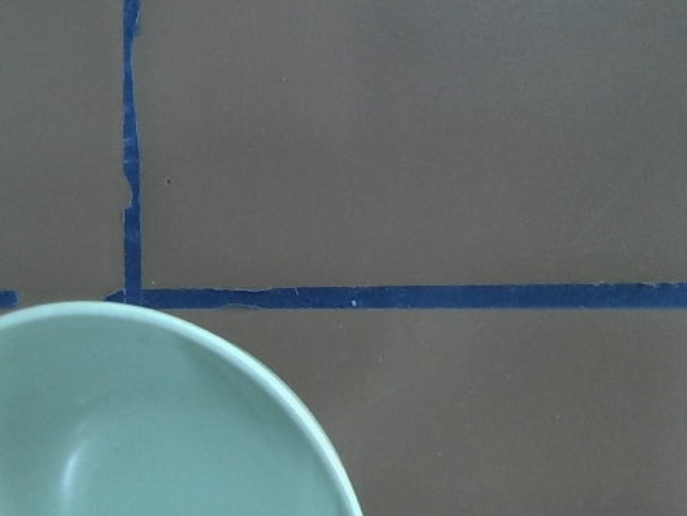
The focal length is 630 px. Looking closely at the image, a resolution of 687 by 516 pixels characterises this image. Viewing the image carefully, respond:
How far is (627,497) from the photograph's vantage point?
25.7 centimetres

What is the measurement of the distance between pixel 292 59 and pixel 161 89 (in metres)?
0.070

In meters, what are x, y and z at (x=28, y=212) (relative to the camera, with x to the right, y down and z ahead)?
(-0.168, -0.024, 0.330)

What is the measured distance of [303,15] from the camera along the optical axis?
0.951 ft

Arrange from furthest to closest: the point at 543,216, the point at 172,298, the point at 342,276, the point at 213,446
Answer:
the point at 172,298 > the point at 342,276 > the point at 543,216 > the point at 213,446

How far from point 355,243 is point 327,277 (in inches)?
0.81

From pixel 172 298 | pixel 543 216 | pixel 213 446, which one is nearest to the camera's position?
pixel 213 446

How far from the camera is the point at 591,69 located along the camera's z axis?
0.259 meters

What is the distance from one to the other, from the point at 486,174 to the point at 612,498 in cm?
13.8

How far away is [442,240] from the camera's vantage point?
27.5cm

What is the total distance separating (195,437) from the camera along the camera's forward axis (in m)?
0.190

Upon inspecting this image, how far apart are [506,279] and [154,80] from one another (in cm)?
19.4

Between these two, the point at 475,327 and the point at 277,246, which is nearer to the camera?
the point at 475,327

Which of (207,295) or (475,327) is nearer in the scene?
(475,327)

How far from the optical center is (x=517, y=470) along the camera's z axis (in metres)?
0.267

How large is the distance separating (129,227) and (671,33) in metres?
0.254

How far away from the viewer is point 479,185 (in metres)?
0.270

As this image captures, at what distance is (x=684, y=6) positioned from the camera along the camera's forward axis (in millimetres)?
250

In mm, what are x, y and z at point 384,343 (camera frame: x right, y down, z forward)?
(18, 38, 281)

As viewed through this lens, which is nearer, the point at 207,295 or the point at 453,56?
the point at 453,56

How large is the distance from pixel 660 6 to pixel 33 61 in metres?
0.301

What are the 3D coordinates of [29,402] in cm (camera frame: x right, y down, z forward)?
(-9.1, 4.2, 18.0)

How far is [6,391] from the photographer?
17.7cm
